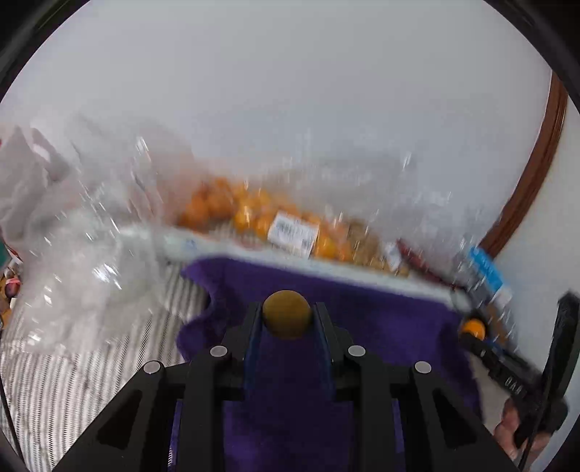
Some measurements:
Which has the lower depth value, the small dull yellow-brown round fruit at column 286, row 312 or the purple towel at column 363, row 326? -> The small dull yellow-brown round fruit.
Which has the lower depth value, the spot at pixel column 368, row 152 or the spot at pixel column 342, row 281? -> The spot at pixel column 342, row 281.
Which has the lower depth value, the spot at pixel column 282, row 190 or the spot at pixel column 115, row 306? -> The spot at pixel column 115, row 306.
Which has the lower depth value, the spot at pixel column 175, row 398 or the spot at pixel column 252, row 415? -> The spot at pixel column 175, row 398.
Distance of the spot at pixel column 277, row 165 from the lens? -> 0.297 m.
